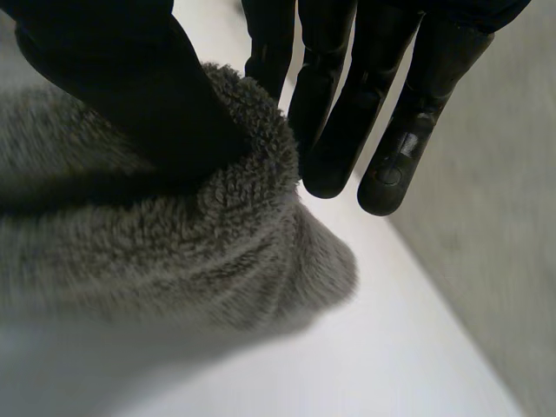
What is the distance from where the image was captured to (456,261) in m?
0.602

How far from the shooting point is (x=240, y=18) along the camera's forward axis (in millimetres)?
827

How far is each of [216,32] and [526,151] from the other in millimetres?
615

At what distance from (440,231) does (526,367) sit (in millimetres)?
246

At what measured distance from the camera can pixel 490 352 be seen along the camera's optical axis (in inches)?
22.37

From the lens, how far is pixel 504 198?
0.563 metres

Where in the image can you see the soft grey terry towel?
[175, 244]

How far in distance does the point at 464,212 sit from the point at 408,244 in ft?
0.363

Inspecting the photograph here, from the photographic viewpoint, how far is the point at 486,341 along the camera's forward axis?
1.879 feet

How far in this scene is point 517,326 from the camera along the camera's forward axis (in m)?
0.550

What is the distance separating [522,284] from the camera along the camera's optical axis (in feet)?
1.793

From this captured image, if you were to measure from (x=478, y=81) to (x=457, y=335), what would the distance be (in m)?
0.433

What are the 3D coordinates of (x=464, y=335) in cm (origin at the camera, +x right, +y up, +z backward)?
(31.6, -21.7, -56.6)

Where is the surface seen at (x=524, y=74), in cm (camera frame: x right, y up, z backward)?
(40.5, 21.3, -55.0)

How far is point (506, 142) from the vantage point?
56.2 centimetres
